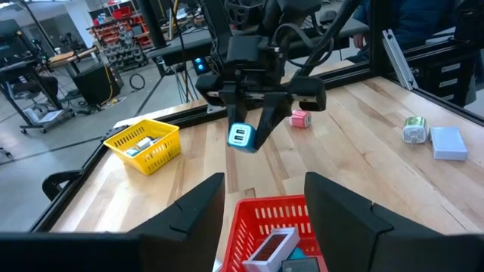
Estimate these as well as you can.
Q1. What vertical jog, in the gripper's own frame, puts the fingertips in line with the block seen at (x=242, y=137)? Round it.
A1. Down: 2 in

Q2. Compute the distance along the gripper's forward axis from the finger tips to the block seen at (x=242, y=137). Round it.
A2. About 8 in

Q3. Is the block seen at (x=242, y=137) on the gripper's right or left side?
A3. Left

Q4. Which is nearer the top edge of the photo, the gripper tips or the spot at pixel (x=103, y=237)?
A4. The gripper tips

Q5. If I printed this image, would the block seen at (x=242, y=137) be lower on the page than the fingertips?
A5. No

